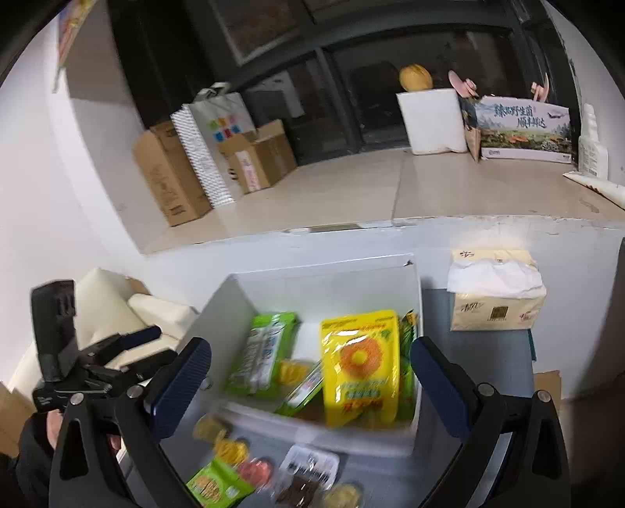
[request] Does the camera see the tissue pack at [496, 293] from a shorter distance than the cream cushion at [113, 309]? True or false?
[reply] true
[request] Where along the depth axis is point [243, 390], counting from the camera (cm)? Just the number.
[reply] 30.3
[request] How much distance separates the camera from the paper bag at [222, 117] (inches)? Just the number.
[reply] 28.0
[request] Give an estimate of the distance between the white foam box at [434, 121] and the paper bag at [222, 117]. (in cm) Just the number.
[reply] 70.2
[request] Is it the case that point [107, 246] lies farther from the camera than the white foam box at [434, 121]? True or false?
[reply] true
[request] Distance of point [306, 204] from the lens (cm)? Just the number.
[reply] 50.1
